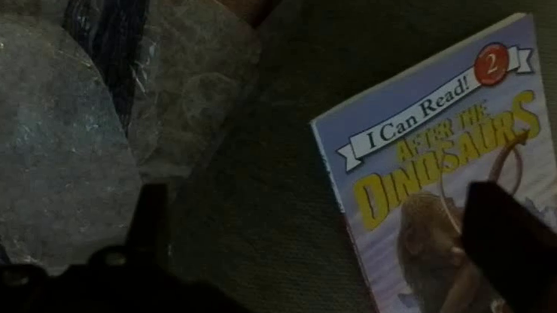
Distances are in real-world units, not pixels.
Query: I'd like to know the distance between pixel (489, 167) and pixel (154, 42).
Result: Best guess: 24.0 centimeters.
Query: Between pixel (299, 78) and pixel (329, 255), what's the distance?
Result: Somewhere around 12.1 centimeters.
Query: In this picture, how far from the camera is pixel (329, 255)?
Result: 34.7 centimeters, roughly.
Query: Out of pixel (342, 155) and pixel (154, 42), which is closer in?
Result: The closer one is pixel (342, 155).
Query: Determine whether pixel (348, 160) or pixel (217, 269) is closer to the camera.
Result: Going with pixel (348, 160).
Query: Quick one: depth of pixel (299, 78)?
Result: 38.3 centimeters or so.
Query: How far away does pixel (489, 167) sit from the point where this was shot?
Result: 36.2 centimeters from the camera.
